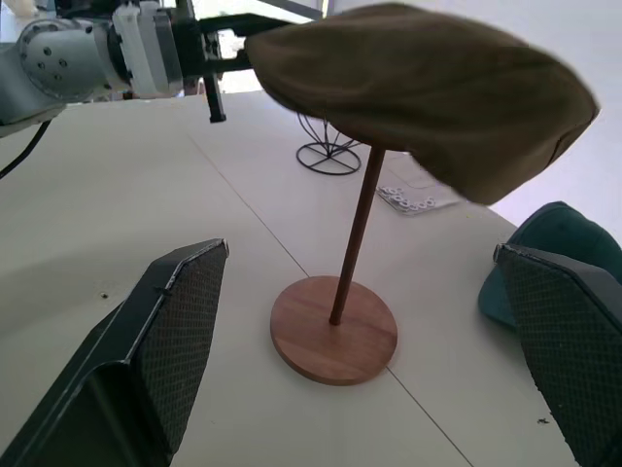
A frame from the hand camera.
Operator: What's the depth of the spot at pixel (219,260) in this frame? Use cm.
Robot: 9.3
Operator: What's the distance from my viewpoint to the hat stand at (340,293)? Use cm.
Robot: 38.8
Operator: what depth is the spot at pixel (273,325) at
Use cm.
Robot: 40.4
Operator: Is the spot at pixel (137,404) or is the spot at pixel (101,19) the farther one from the camera?
Robot: spot at pixel (101,19)
Operator: i need the depth for the spot at pixel (203,61)
Use cm.
Robot: 28.8
Operator: How far off is the spot at pixel (151,355) from whoever took this picture? Use cm.
Robot: 6.1
